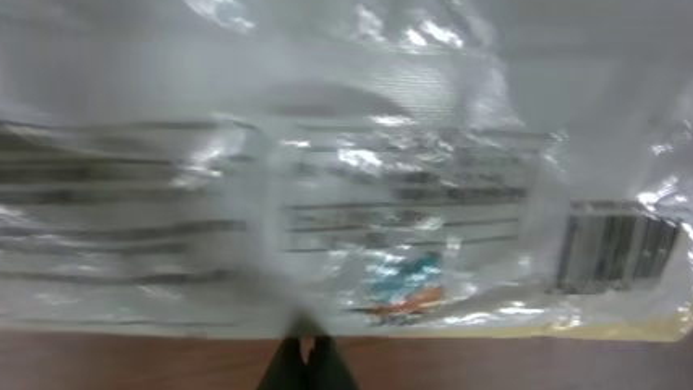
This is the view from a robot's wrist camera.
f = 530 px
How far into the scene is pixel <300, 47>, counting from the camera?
about 11.9 cm
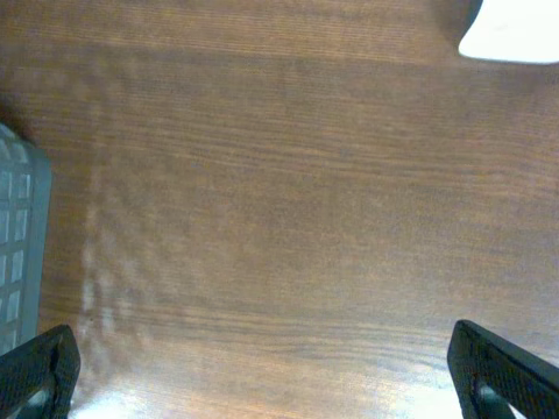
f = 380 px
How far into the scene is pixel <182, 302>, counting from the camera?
about 36.1 cm
